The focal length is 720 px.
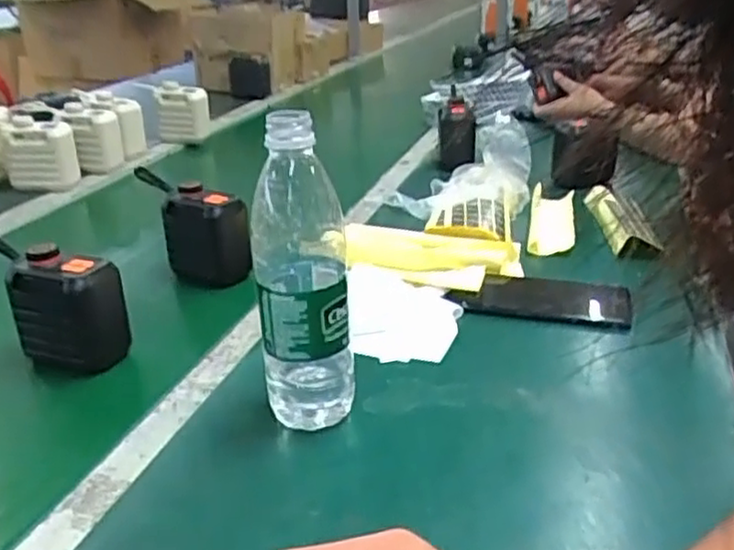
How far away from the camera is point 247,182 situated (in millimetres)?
1423

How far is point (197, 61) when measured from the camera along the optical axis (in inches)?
63.72

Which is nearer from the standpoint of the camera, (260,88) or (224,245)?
(224,245)

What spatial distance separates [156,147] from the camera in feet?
4.102

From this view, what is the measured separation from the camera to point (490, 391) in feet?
1.837

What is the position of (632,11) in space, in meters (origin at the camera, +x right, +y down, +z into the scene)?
(0.541, -0.537, 1.448)

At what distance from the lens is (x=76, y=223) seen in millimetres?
997

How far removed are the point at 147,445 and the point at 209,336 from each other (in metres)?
0.294

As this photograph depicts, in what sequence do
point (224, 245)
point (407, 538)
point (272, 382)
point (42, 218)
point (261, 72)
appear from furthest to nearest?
point (261, 72), point (42, 218), point (224, 245), point (272, 382), point (407, 538)

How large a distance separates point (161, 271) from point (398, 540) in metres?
0.623

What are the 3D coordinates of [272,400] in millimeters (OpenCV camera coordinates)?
(-69, 93, 538)

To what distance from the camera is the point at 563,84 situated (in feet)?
4.296

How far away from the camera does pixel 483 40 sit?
2.266 meters

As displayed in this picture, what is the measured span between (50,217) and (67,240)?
0.037 m

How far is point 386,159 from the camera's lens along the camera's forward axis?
84.24 inches

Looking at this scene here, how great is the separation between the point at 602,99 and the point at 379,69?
949mm

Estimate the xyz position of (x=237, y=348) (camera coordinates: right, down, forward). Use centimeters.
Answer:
(-11.4, 6.5, 63.8)

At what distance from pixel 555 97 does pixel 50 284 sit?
0.981 meters

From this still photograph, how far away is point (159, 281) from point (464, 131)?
50.0 centimetres

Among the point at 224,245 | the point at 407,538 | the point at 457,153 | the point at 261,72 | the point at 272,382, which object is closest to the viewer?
the point at 407,538

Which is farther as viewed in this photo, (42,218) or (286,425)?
(42,218)

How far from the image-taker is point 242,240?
0.802 metres

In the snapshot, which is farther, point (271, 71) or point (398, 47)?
point (398, 47)
